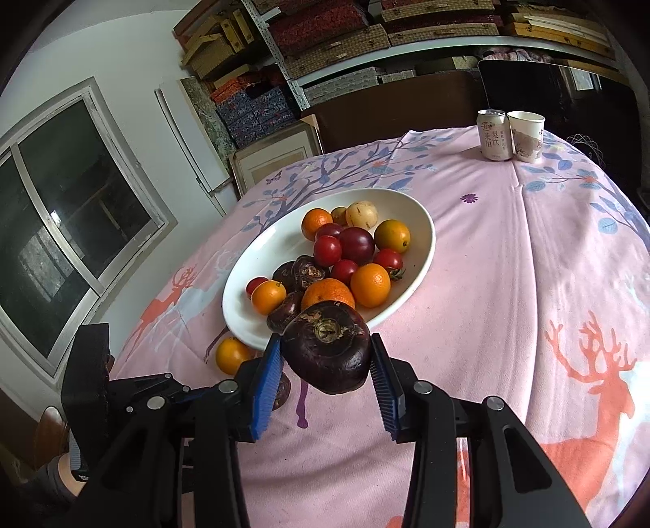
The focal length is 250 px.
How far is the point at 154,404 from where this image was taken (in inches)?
2.39

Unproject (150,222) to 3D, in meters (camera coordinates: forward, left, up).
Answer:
(1.165, 1.027, 0.318)

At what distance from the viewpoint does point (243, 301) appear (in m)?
0.297

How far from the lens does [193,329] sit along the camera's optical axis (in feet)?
1.066

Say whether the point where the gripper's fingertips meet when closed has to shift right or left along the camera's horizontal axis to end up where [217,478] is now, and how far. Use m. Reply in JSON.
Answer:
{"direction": "left", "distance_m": 0.027}

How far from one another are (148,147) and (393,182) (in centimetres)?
139.1

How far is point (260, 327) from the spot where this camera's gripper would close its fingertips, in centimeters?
15.0

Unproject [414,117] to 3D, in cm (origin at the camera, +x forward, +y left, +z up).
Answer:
(94.4, -41.2, 74.6)

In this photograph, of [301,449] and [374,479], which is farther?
[301,449]

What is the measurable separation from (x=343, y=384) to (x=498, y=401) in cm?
6.5

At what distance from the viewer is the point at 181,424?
61 mm

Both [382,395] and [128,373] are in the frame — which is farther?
[128,373]

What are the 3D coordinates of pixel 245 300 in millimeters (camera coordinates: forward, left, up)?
(300, 102, -29)

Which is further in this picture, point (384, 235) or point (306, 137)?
point (306, 137)

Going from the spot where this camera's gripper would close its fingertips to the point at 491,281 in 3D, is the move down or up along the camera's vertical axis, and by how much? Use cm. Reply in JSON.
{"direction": "up", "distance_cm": 3.3}

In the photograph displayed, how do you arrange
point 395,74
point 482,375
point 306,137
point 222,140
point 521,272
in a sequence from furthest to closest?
1. point 222,140
2. point 306,137
3. point 395,74
4. point 521,272
5. point 482,375

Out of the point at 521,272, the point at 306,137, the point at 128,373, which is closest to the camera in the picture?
the point at 521,272

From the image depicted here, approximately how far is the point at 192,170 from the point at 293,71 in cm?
83.1

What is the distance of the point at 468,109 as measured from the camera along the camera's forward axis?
0.800m

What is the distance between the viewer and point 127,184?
1.008 meters

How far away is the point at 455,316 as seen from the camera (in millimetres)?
192

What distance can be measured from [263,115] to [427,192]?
138.8 cm

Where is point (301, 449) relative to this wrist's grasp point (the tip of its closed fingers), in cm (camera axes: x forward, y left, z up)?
(2.9, 2.1, -9.5)

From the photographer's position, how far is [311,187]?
519 mm

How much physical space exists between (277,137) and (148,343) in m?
1.286

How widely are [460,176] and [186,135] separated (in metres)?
1.536

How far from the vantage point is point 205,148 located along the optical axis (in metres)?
1.314
